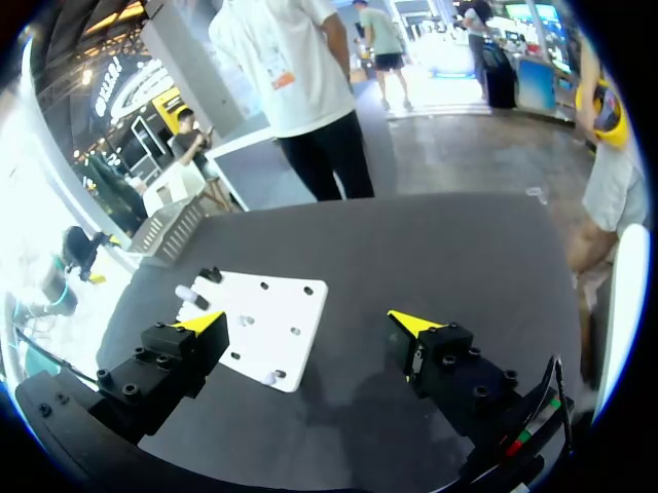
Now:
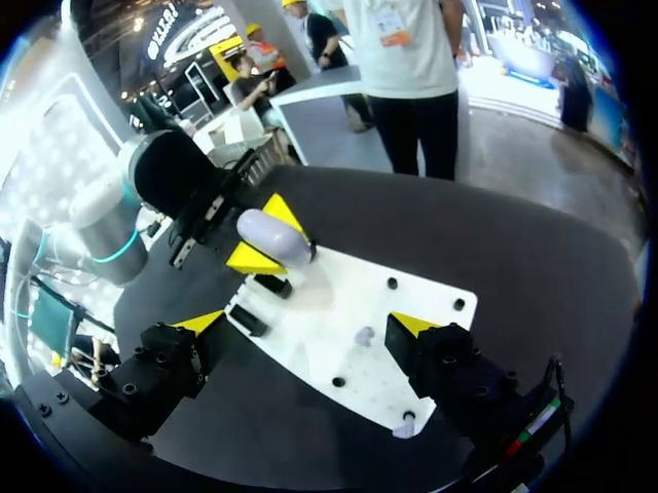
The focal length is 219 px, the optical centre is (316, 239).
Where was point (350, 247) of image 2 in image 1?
[245, 268]
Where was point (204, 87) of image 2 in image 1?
[150, 142]
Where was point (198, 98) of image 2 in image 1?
[146, 153]
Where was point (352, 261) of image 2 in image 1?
[244, 278]
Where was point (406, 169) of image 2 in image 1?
[328, 196]
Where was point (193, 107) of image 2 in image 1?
[142, 163]
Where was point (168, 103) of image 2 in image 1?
[117, 161]
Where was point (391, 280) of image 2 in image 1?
[265, 285]
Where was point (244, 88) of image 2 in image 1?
[182, 144]
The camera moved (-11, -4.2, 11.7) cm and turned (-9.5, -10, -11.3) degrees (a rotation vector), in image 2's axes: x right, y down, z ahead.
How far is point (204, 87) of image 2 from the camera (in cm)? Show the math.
In image 1: (150, 142)
Lens distortion: too large to triangulate
Depth by eye ≈ 411.6 cm
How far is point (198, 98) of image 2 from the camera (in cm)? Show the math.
In image 1: (146, 153)
Lens distortion: too large to triangulate
Depth by eye ≈ 417.9 cm
